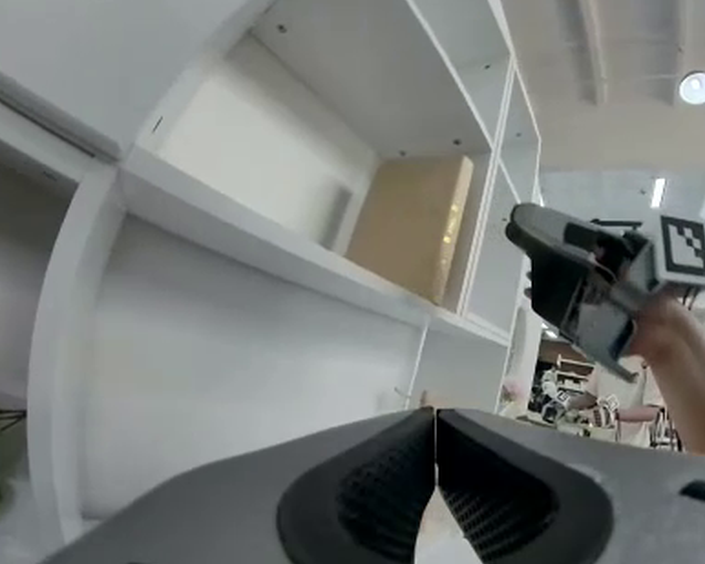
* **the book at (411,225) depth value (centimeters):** 38
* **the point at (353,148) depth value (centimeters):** 52
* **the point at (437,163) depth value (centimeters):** 39
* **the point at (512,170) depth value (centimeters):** 68
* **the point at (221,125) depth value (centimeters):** 37
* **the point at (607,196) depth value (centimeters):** 378
